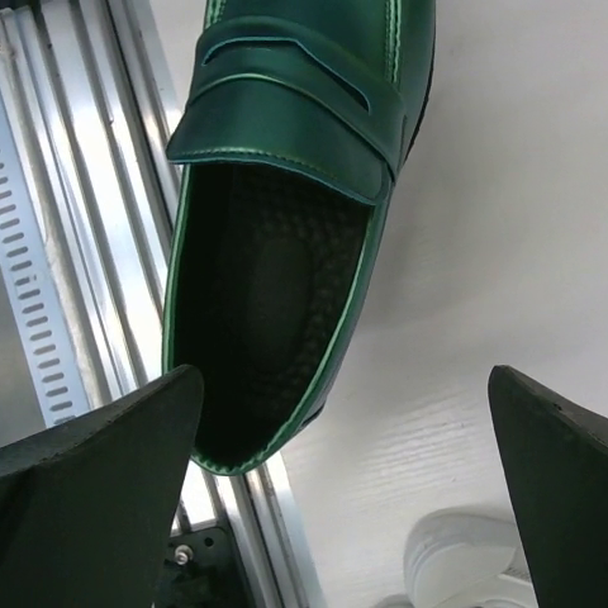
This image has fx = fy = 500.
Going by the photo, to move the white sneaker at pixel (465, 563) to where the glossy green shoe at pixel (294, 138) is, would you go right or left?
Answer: left
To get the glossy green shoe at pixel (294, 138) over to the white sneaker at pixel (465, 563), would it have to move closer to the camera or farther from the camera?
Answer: farther
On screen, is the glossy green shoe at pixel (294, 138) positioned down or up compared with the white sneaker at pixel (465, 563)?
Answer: up
